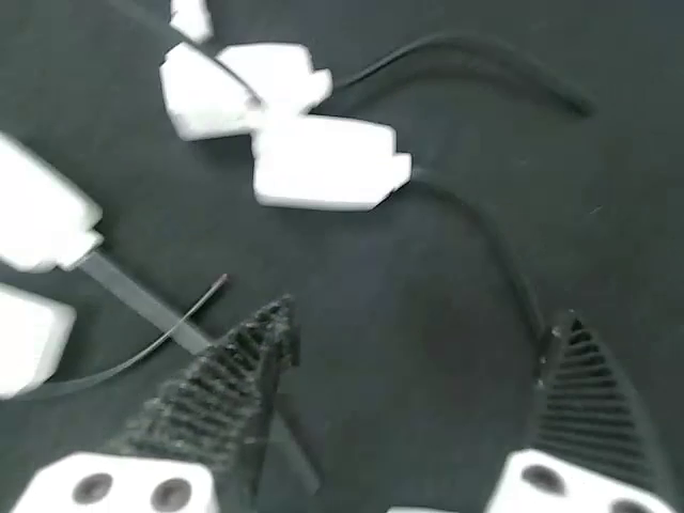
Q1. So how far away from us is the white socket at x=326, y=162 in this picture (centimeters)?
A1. 18.0 cm

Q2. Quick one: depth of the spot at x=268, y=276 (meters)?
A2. 0.195 m

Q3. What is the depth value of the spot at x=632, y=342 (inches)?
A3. 8.2 in

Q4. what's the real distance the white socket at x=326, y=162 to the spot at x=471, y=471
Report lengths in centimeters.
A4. 13.7 cm

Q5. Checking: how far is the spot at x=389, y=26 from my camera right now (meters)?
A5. 0.205 m

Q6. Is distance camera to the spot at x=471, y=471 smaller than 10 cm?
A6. No

